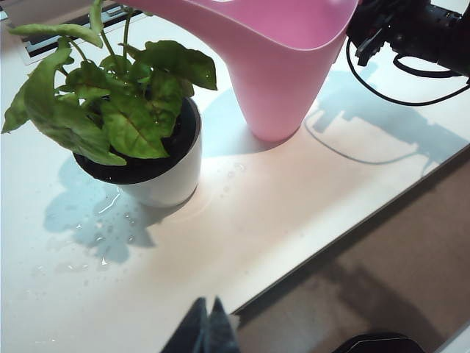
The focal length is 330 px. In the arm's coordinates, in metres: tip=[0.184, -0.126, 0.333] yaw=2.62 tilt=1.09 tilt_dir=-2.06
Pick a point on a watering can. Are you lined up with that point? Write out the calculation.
Watering can: pixel (277, 47)
Spot straight below the gripper: below the image
Offset right in the image ≈ 0.034 m
Offset up in the image ≈ 0.248 m
Image right, in the arm's axes = (cos(yaw), sin(yaw)) = (cos(2.62), sin(2.62)) = (-0.867, 0.498)
Image up, in the arm's axes = (-sin(yaw), cos(yaw)) = (-0.498, -0.867)
Move = offset right × image right + offset up × image up = 0.034 × (-0.867, 0.498) + 0.248 × (-0.498, -0.867) = (-0.153, -0.198) m
Goal = tip + move = (0.184, -0.126) + (-0.153, -0.198) = (0.031, -0.324) m
Distance to move = √((-0.153)² + (-0.198)²) = 0.250 m
Lined up (within 0.02 m)? 0.250 ≥ 0.02, so no
